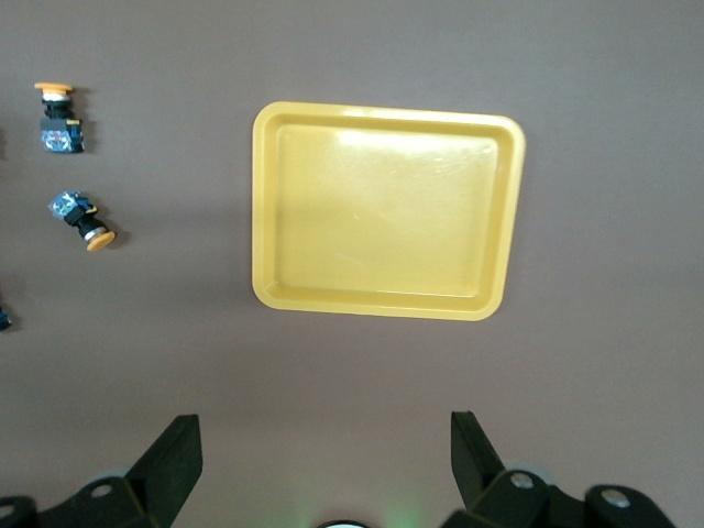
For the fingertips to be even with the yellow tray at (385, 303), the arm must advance 0.408 meters.
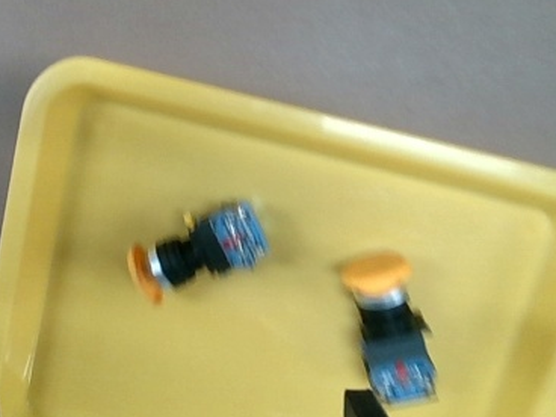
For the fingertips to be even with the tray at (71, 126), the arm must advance 0.196 meters.
